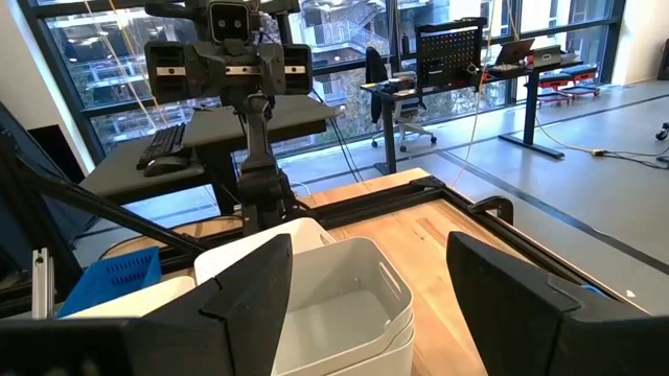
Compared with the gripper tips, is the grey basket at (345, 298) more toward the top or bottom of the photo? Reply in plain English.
The grey basket at (345, 298) is closer to the bottom edge than the gripper tips.
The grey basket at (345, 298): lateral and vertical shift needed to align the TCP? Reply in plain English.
Getting the TCP in line with the grey basket at (345, 298) takes 0.5 cm left and 26.0 cm down.
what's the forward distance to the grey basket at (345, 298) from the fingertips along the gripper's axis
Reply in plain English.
Along the gripper's pointing direction, the grey basket at (345, 298) lies ahead of the fingertips by 29.9 cm.
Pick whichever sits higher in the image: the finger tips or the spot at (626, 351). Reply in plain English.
The finger tips are higher in the image.
